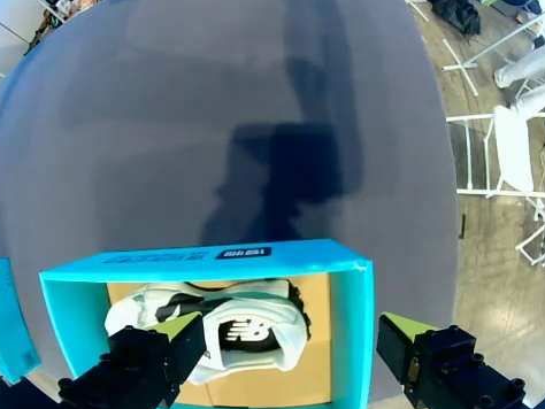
- proximity winner the surface at (204, 300) vs the surface at (224, 179): The surface at (204, 300).
- the surface at (136, 74) depth (from camera): 33.1cm.
- the surface at (420, 89) camera depth: 32.9cm.
- the surface at (246, 66) distance from lens: 33.0cm.
